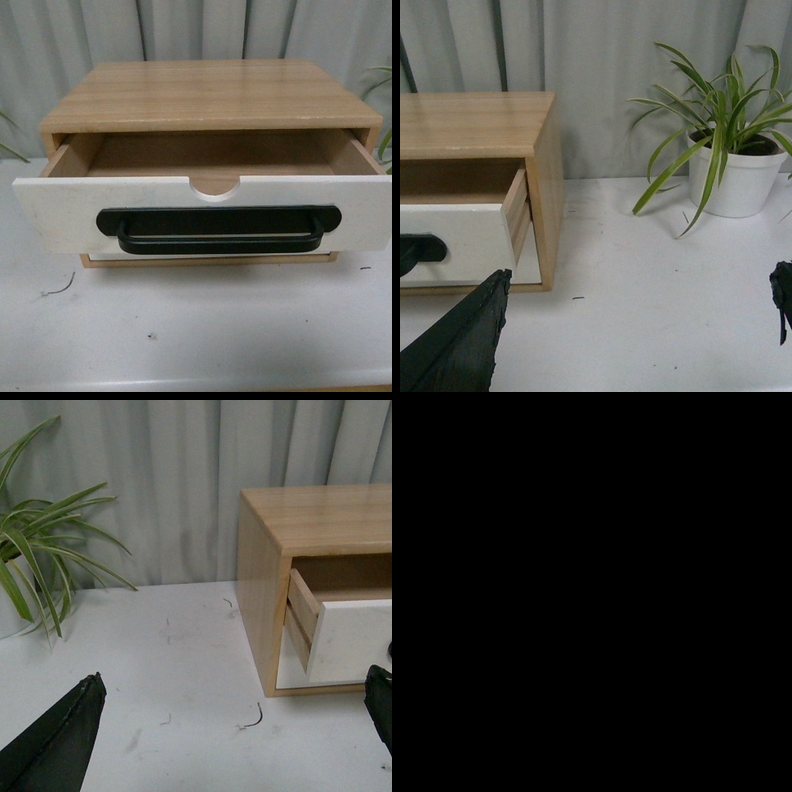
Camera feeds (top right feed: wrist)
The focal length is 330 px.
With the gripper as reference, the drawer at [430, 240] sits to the left.
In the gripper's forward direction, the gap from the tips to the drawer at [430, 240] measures 13.5 centimetres.
